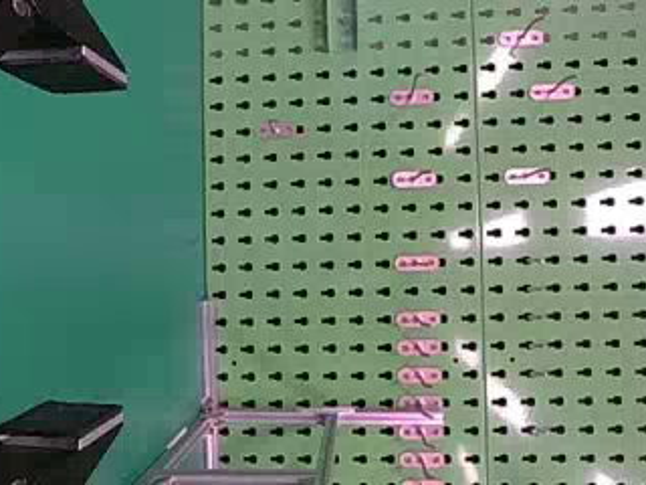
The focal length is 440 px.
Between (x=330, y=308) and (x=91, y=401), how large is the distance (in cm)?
41.5

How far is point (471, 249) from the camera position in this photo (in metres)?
0.765

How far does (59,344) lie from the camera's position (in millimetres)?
415

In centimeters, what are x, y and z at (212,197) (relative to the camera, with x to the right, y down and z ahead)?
(-20.1, -8.3, 80.6)

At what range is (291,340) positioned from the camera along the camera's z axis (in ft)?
2.576

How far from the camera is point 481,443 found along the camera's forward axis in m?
0.754

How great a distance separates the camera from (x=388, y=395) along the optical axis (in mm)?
768

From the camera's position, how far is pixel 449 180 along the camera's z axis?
2.533 feet

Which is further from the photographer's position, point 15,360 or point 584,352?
point 584,352

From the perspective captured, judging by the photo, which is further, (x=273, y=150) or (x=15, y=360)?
(x=273, y=150)

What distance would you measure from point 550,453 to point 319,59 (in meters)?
0.812

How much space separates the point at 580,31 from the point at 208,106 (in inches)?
26.87

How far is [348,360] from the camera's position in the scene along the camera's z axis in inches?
30.57

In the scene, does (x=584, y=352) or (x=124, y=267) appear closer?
(x=124, y=267)

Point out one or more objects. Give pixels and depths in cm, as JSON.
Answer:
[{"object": "metal stand", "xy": [380, 417], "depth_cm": 74.9}, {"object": "green pegboard", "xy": [350, 233], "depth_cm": 78.2}]

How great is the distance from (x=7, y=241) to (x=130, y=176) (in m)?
0.213

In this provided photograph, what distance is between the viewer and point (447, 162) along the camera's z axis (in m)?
0.773

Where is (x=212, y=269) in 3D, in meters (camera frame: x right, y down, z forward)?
(-0.201, 0.050, 0.803)
